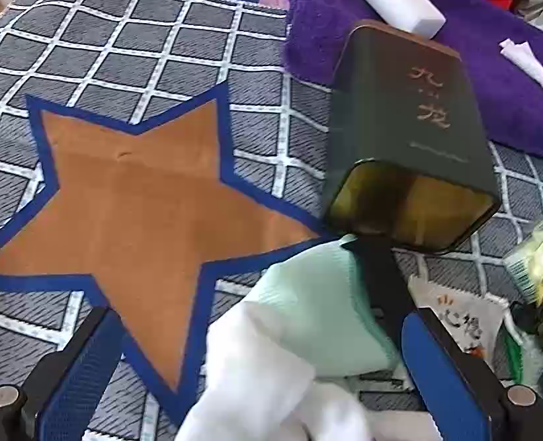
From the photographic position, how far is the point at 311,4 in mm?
230

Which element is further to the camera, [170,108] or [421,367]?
[170,108]

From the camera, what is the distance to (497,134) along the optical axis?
0.278 meters

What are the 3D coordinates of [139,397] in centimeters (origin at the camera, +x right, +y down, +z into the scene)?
(-5.4, 7.4, 15.1)

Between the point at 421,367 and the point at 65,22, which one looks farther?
the point at 65,22

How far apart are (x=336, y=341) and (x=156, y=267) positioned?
0.087 m

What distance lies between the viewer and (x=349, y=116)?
0.191 meters

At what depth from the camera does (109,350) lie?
0.100m

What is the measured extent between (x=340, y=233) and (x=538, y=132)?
20.2 cm

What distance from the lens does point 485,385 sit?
0.247 feet

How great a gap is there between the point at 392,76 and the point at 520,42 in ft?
1.088

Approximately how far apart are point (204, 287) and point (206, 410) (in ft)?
0.211

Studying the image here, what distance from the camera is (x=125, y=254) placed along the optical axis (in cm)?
18.1

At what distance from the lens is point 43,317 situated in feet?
0.514

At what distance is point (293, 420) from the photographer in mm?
142

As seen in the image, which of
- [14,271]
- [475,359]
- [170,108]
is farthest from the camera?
[170,108]

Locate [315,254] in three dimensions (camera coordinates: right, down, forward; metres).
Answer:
(0.021, 0.016, 0.193)

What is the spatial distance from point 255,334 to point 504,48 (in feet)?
1.384

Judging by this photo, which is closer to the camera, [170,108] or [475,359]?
[475,359]

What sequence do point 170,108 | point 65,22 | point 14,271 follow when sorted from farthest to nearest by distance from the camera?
point 65,22 → point 170,108 → point 14,271

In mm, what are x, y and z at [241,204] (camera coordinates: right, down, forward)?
(-15, -8, 209)

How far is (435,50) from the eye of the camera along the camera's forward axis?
223 millimetres

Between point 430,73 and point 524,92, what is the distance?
220 millimetres
